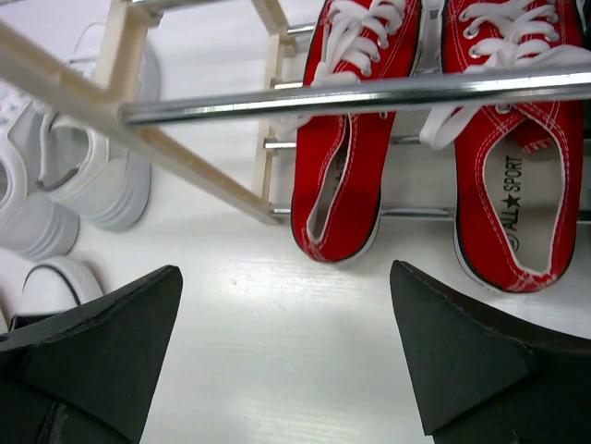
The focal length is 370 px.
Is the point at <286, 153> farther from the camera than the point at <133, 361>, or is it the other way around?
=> the point at <286, 153>
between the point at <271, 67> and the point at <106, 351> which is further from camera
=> the point at <271, 67>
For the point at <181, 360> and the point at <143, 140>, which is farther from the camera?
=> the point at <181, 360>
